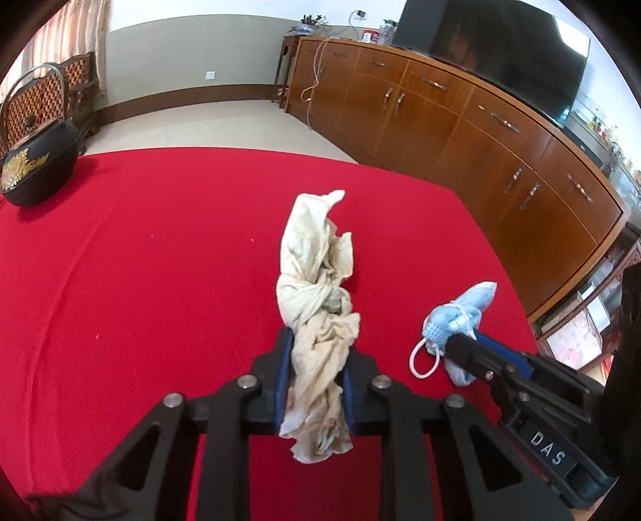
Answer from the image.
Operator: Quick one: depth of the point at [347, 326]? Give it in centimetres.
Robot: Around 10.5 centimetres
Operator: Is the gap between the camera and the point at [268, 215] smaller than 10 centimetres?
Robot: No
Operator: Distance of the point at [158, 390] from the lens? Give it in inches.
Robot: Around 3.9 inches
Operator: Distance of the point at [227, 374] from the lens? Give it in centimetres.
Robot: Around 11.6 centimetres
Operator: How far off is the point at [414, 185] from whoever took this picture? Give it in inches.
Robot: Around 11.8 inches
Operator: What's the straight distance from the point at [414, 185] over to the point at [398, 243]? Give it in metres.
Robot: Around 0.144 metres
